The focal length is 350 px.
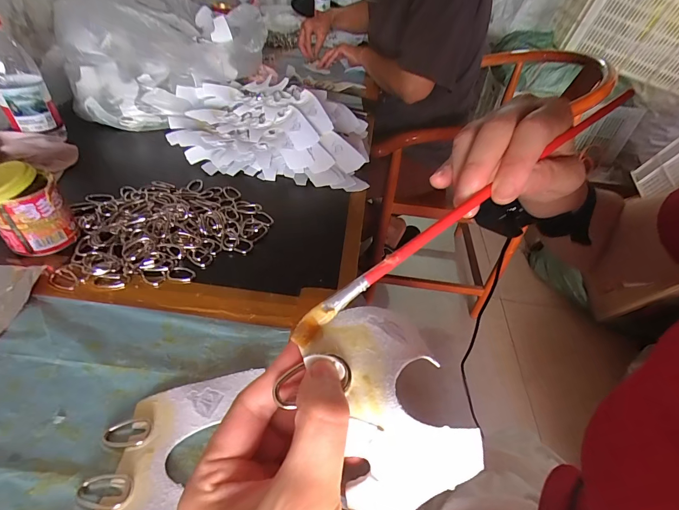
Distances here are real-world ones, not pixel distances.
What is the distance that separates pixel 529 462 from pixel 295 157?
0.485 m

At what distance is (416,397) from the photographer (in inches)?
45.58

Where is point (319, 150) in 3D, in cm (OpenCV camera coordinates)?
(-3.0, -15.9, 53.4)

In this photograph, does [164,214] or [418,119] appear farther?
[418,119]

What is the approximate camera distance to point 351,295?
171mm

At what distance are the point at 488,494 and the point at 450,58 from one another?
0.826 meters

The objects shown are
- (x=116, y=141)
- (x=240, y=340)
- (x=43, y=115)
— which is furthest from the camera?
(x=116, y=141)

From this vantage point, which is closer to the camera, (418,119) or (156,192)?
(156,192)

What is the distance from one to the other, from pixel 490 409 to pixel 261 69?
122.4 centimetres

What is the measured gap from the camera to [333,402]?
128mm

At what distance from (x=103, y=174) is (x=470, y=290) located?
1.108 metres

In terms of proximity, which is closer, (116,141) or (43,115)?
(43,115)

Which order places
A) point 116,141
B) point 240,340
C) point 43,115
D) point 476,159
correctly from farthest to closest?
point 116,141, point 43,115, point 240,340, point 476,159

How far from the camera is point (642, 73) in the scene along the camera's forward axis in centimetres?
133.3

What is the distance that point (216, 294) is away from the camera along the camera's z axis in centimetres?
36.2

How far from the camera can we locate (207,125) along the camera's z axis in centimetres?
57.3

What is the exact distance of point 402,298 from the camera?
1314 millimetres

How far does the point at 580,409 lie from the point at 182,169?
4.458 feet

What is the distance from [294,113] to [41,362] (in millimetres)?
439

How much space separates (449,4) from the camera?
71.5cm

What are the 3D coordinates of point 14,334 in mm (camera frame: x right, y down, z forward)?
(-281, 69, 309)

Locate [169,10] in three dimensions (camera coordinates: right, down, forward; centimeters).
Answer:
(-31.2, -45.0, 65.4)

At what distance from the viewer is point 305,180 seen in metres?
0.541
